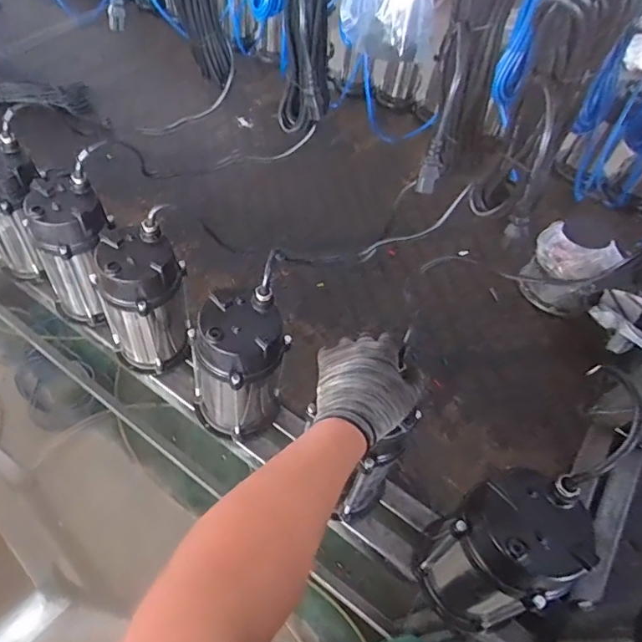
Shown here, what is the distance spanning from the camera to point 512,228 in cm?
59.1

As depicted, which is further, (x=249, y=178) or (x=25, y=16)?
(x=25, y=16)

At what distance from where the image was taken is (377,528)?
76.6cm

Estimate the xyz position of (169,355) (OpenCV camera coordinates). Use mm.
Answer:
(-272, 61, 870)

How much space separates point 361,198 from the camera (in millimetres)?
1260

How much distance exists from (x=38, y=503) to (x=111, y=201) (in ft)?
2.854

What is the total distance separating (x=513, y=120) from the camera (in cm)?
60.2

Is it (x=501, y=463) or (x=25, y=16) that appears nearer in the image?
(x=501, y=463)

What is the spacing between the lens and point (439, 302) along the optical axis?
1.033 meters

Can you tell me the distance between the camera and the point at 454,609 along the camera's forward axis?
704 mm

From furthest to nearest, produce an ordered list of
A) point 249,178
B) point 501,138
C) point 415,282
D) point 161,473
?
point 161,473, point 249,178, point 415,282, point 501,138

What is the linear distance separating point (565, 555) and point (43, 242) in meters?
0.789

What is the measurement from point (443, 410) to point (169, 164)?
0.853m

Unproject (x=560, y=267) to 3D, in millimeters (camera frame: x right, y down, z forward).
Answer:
(459, -106, 1032)

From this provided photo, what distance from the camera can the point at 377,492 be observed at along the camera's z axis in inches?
30.74

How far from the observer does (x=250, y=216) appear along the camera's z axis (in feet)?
3.870

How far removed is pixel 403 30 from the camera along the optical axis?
60.3 centimetres

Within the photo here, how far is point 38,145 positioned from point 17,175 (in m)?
0.517

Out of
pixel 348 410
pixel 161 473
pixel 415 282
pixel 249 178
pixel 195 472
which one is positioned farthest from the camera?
pixel 161 473

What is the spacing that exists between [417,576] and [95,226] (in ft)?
2.318

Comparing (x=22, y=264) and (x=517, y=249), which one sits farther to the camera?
(x=517, y=249)

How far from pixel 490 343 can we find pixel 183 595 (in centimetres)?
80.7

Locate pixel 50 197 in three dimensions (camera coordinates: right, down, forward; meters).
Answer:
(-0.439, -0.200, 0.759)
